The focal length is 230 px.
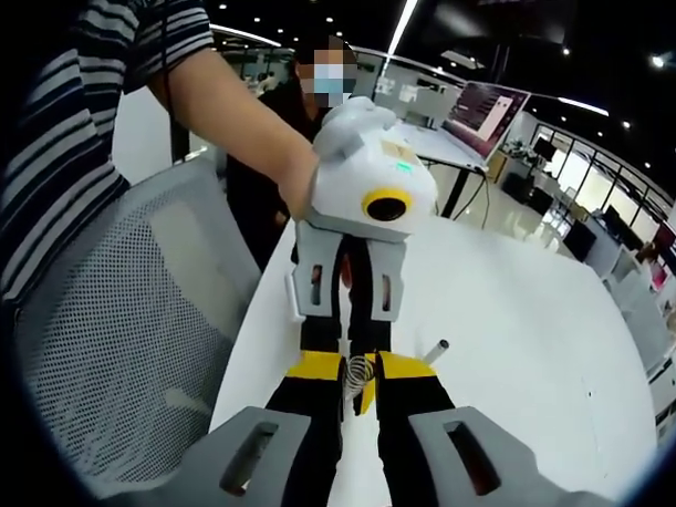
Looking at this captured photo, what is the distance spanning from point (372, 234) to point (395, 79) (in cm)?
547.2

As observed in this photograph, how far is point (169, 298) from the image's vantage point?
0.574ft

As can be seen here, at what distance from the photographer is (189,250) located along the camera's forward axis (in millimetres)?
203

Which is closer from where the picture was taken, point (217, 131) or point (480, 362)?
point (217, 131)

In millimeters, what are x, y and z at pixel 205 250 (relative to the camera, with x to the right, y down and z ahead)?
(-143, -3, 224)

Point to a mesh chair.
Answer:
[110,313]

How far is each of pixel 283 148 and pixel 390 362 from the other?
0.19 metres

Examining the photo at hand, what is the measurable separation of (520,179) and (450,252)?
187.18 inches

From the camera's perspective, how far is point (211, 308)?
22.7 centimetres

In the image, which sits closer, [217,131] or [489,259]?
[217,131]

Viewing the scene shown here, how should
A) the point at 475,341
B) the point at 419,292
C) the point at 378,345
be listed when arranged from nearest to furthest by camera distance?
the point at 378,345
the point at 475,341
the point at 419,292

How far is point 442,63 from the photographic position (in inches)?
137.63

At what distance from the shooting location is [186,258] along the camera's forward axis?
199mm

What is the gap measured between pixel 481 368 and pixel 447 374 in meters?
0.06

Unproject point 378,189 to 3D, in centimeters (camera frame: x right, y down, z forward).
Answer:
(2.1, -3.3, 11.8)

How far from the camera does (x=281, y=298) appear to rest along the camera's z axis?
0.29 metres

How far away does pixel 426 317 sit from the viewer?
29.9cm

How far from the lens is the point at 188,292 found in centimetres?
19.8
